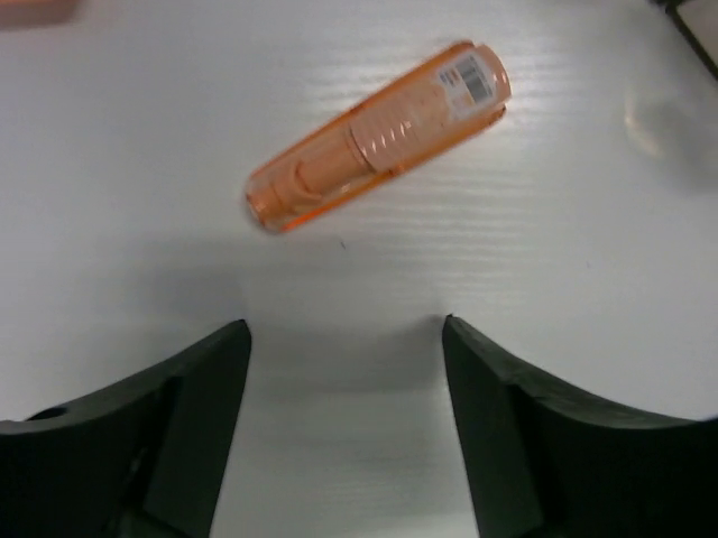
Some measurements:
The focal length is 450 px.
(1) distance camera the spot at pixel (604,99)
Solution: Roughly 5.8 inches.
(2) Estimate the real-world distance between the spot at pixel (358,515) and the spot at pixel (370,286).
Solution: Roughly 3.5 inches.
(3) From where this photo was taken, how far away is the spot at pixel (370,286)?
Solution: Roughly 6.0 inches.
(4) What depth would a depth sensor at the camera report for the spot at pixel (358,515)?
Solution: Roughly 6.6 inches.
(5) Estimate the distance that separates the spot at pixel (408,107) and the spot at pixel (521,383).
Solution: Roughly 3.3 inches.
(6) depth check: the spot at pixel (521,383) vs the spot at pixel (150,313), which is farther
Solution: The spot at pixel (150,313).
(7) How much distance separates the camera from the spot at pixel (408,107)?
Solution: Roughly 5.1 inches.
